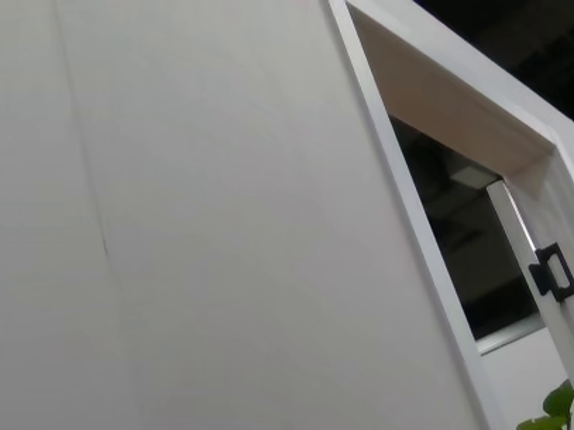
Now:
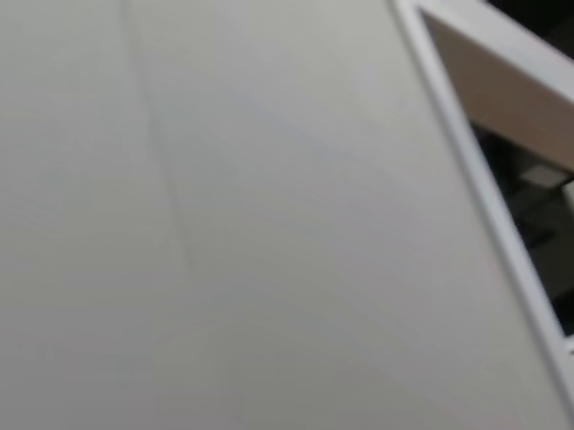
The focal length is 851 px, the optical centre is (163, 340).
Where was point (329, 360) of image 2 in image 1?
[241, 349]
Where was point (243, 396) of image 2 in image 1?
[153, 383]
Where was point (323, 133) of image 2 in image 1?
[245, 125]
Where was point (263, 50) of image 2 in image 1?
[187, 39]
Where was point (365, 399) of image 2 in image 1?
[276, 388]
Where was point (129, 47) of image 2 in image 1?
[49, 30]
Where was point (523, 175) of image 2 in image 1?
[454, 176]
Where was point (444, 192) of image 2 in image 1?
[363, 188]
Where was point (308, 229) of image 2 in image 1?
[226, 219]
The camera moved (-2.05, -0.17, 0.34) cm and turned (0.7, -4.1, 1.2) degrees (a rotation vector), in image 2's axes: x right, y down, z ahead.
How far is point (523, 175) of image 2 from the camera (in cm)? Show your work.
Same point in image 1: (454, 176)
Lens distortion: small
Without the rotation = (454, 176) rotated by (-0.7, 4.1, -1.2) degrees = (520, 176)
Shift in x = 520 − 523 = -3 px, too small to triangulate
Depth ≈ 434.0 cm
